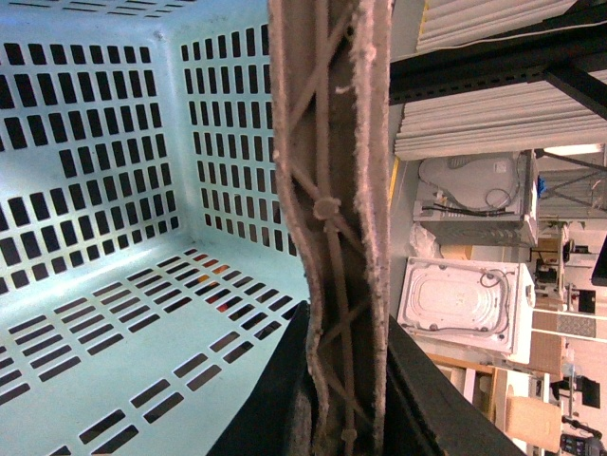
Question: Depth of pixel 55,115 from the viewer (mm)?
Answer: 271 mm

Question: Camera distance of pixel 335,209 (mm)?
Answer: 71 mm

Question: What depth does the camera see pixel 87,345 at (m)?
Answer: 0.265 m

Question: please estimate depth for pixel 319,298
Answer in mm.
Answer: 72 mm

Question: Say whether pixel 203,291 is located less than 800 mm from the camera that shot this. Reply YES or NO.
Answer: YES

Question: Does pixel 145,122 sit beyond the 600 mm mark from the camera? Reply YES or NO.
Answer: NO

